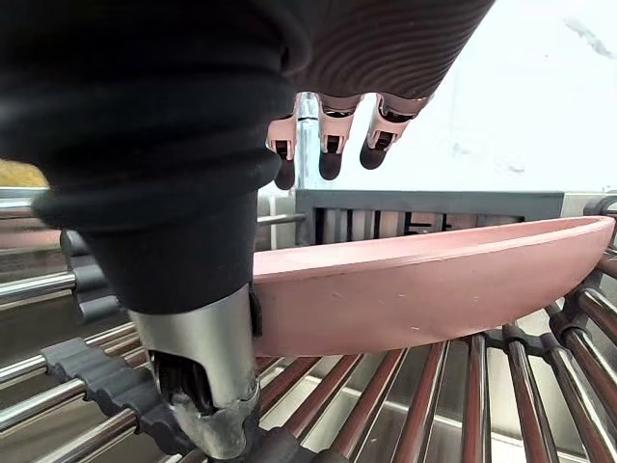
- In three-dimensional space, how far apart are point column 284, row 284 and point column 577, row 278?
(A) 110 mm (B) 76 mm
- A
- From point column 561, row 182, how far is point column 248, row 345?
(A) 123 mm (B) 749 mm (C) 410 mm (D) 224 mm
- C
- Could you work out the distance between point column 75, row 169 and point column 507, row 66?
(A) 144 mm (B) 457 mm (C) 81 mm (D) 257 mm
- B
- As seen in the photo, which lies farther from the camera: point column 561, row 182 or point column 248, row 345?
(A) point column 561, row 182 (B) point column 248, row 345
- A
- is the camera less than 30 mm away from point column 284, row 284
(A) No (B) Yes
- A
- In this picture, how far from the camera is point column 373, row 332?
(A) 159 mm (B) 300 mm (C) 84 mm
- C
